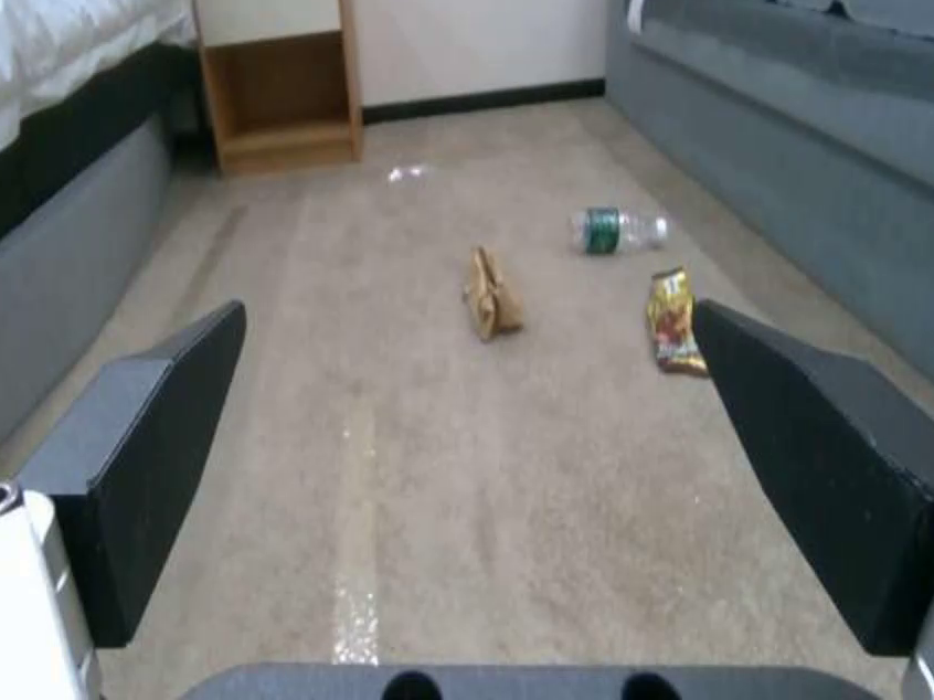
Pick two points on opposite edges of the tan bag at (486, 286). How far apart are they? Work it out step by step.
Real size ≈ 14.4 cm
Edge pixels: (472, 249), (505, 332)
Size in the image = sqrt((505 - 472)^2 + (332 - 249)^2) = 89 px
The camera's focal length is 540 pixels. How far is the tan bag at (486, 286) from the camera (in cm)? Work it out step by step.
Depth = focal length * real size / size in the image = 540 * 14.4 / 89 = 87.4 cm
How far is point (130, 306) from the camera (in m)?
1.032
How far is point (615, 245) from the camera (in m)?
1.006
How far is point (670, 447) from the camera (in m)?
0.640
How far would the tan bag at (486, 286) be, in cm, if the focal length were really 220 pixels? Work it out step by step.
Depth = focal length * real size / size in the image = 220 * 14.4 / 89 = 35.6 cm
